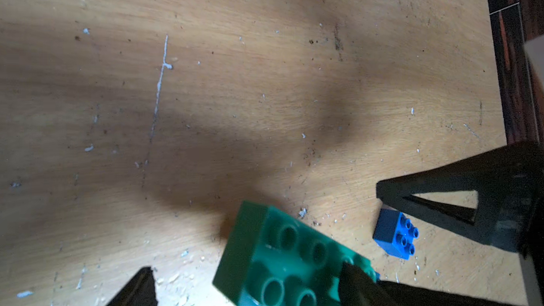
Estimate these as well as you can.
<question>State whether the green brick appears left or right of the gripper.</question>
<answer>right</answer>
